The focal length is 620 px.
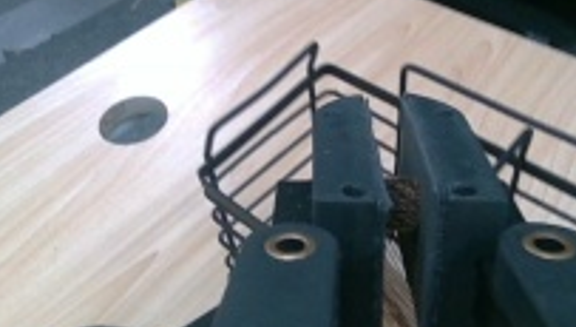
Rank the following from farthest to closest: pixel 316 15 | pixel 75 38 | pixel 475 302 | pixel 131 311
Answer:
1. pixel 75 38
2. pixel 316 15
3. pixel 131 311
4. pixel 475 302

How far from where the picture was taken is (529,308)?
6.3cm

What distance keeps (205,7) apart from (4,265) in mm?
275

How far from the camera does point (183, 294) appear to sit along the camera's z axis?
352 mm

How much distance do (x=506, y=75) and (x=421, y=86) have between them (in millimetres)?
65

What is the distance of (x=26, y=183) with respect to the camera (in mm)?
418

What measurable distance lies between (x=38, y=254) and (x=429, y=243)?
343 mm

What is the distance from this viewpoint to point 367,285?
0.263ft

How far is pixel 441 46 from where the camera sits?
477 millimetres

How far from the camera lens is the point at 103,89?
18.80 inches

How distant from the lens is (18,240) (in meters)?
0.388

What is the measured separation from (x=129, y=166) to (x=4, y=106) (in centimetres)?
112.1

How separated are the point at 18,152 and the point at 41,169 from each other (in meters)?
0.027

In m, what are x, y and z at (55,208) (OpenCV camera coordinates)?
(-0.147, 0.028, 0.401)

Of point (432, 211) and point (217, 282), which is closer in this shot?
point (432, 211)

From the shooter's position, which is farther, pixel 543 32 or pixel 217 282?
pixel 543 32

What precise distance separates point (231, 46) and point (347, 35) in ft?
0.313

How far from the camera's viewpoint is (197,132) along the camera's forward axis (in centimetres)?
43.7

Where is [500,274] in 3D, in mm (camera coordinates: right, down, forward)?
(25, 13, 71)

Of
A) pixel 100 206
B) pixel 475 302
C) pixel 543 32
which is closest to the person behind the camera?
pixel 475 302

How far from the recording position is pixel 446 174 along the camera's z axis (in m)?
0.082

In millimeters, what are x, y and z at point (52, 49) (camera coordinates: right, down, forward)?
(-578, -282, 1529)
